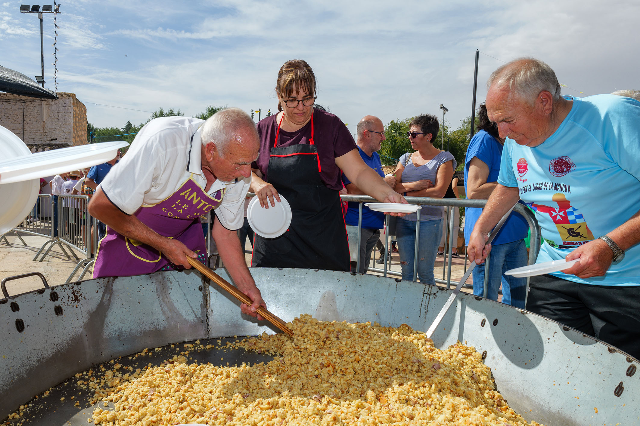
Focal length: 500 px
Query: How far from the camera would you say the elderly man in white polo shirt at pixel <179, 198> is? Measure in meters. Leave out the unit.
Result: 1.863
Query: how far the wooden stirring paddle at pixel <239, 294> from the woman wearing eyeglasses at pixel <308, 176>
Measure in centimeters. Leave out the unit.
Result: 65.1
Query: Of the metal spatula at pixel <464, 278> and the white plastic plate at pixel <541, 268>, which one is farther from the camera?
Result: metal spatula
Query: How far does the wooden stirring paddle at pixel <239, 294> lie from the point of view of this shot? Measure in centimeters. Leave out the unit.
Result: 181.2
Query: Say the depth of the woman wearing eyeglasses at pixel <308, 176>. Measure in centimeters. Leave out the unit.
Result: 220.7
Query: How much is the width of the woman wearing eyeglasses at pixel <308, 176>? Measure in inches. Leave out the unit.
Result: 21.7
